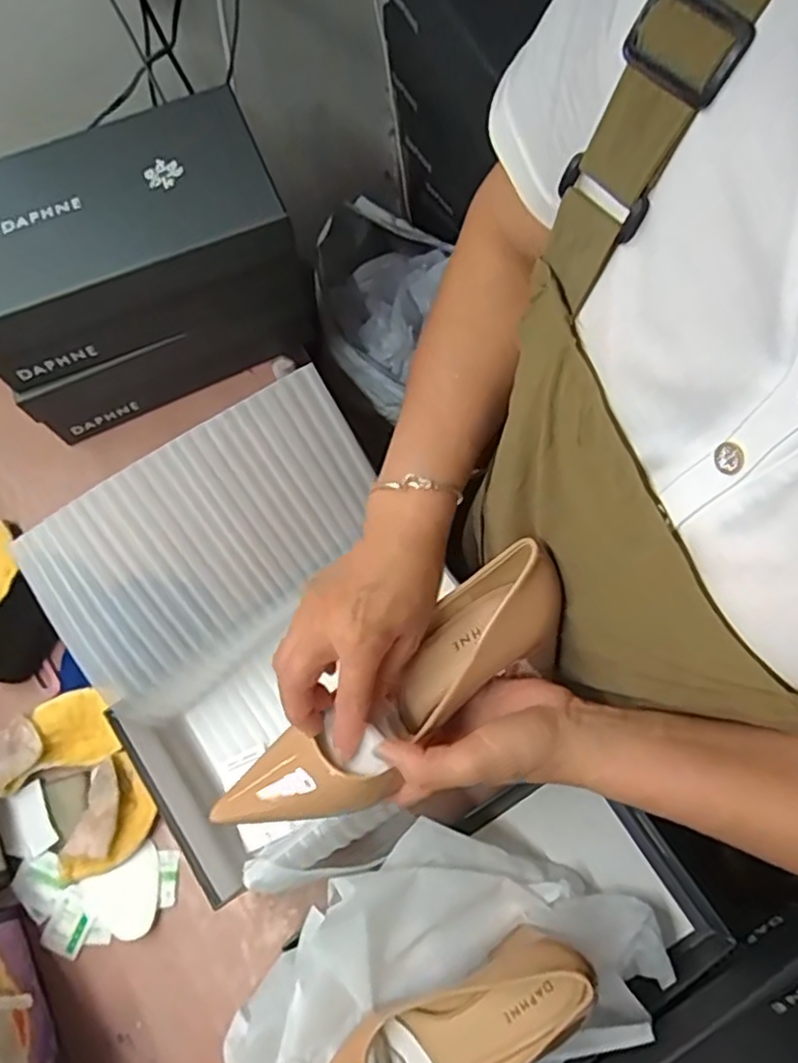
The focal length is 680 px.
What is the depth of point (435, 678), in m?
0.377
